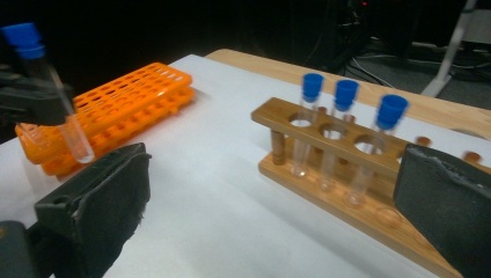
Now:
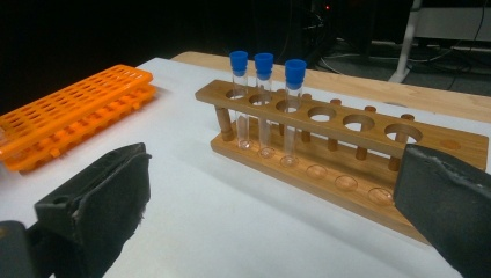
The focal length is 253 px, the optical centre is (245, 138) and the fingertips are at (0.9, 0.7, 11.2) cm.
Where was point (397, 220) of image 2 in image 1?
out of view
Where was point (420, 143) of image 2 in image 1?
out of view
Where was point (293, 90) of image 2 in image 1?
[382, 129]
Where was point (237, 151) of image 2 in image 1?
[291, 178]
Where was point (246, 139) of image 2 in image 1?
[301, 166]
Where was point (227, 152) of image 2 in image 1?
[278, 177]
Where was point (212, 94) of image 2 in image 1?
[271, 117]
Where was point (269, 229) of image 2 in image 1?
out of view
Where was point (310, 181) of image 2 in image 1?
[380, 227]
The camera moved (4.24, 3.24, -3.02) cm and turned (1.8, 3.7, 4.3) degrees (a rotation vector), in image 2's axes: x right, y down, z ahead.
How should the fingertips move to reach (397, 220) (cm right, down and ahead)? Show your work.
In image 1: out of view, so can't triangulate
Depth ≈ 20.0 cm
Right of the camera ≈ 12.2 cm
Down from the camera ≈ 6.6 cm
Offset = (right, down, depth) − fingertips = (12.2, 6.6, 20.0) − (0.9, 0.7, 11.2) = (11.3, 5.9, 8.8) cm
Would closing now pinch that exact spot? no
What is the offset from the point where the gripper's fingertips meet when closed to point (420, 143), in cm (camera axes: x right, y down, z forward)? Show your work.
In image 1: out of view, so can't triangulate
Depth ≈ 16.4 cm
Right of the camera ≈ 11.5 cm
Down from the camera ≈ 0.3 cm
Offset = (right, down, depth) − fingertips = (11.5, 0.3, 16.4) − (0.9, 0.7, 11.2) = (10.6, -0.4, 5.2) cm
Would closing now pinch that exact spot? no
